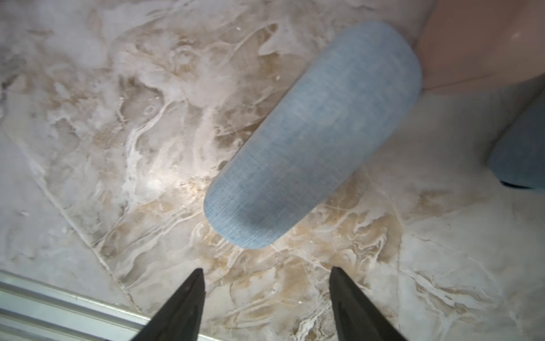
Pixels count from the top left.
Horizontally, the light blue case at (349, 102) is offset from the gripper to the right.
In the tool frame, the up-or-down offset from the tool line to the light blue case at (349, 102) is 7.1 cm up.
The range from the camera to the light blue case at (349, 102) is 11.0 cm.
